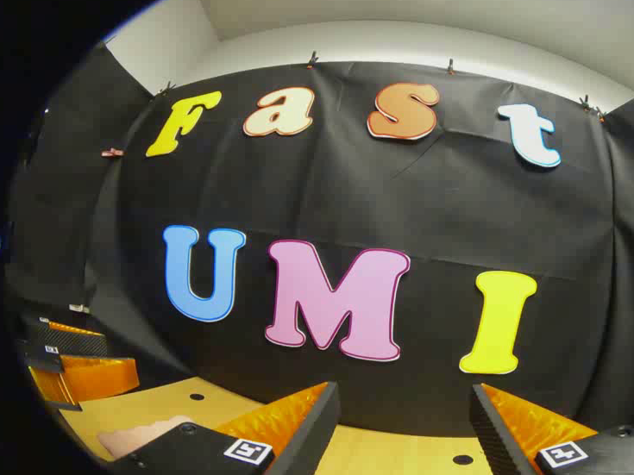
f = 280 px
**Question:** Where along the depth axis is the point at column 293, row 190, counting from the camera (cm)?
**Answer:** around 75.9 centimetres

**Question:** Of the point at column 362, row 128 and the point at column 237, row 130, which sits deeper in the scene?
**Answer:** the point at column 237, row 130

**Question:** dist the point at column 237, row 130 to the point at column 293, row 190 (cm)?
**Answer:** around 36.2 centimetres

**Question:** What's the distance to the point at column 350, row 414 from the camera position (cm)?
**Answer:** around 64.2 centimetres

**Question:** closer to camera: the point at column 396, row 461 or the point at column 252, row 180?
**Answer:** the point at column 396, row 461

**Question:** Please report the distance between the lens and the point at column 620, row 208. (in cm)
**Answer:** around 42.7 centimetres

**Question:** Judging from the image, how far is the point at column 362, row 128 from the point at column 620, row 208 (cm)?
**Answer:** around 83.9 centimetres

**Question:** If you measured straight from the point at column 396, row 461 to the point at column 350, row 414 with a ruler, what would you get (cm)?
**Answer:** around 21.3 centimetres

